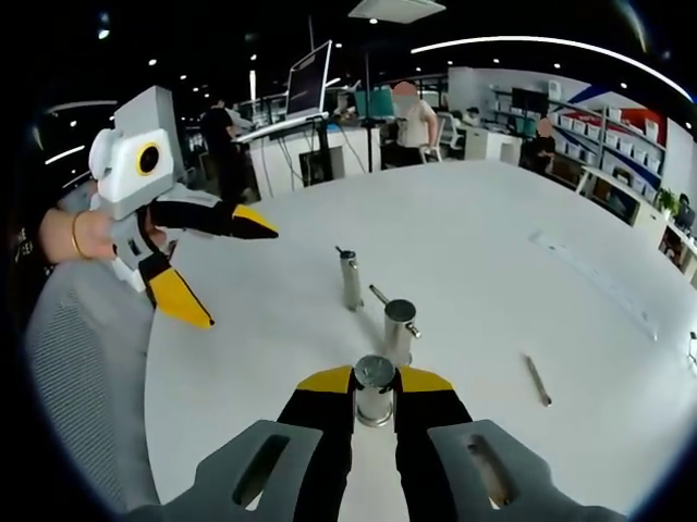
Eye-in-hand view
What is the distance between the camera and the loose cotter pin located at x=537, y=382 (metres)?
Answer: 0.135
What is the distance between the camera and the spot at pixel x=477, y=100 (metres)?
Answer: 3.774
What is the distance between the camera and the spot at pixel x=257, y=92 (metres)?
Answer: 3.159
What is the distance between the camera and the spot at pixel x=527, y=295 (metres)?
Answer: 0.215
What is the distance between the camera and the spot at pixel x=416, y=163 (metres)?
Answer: 2.052
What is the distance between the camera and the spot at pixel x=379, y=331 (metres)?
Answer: 0.201
